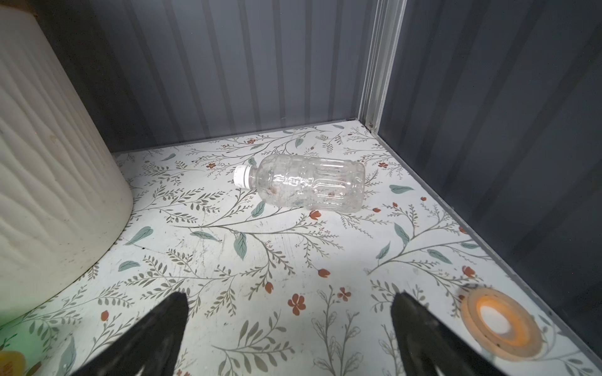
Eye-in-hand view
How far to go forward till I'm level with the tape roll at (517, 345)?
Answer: 1.2 inches.
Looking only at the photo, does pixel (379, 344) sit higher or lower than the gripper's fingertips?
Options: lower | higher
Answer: lower
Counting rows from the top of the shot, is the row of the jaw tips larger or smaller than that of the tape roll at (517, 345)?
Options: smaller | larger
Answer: smaller
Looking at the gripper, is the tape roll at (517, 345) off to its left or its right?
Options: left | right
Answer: right
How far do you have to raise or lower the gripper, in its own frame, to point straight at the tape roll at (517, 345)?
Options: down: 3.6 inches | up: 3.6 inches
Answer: down: 3.6 inches
